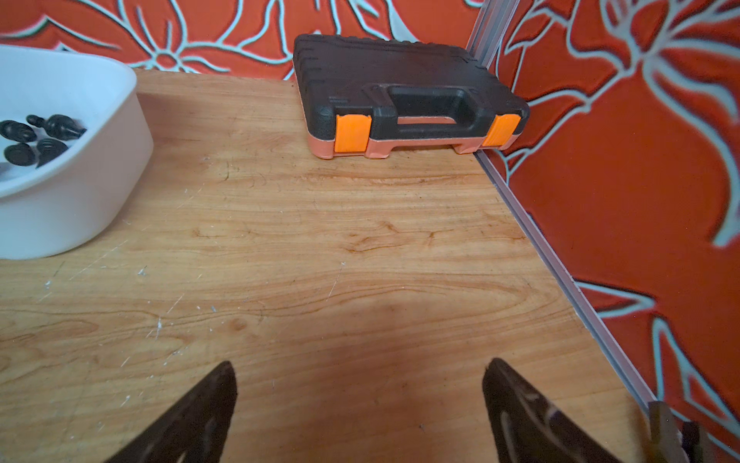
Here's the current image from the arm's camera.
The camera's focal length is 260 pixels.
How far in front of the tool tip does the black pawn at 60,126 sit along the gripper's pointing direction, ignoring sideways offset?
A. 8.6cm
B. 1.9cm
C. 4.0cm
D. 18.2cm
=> D
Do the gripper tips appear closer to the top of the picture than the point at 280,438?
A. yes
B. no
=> A
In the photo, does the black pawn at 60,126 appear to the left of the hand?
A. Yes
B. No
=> A
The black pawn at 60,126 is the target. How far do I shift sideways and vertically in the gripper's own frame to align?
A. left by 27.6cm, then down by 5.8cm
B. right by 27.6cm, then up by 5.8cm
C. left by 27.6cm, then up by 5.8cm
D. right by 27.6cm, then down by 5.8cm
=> C
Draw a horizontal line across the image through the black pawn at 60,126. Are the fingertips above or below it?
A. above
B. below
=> B
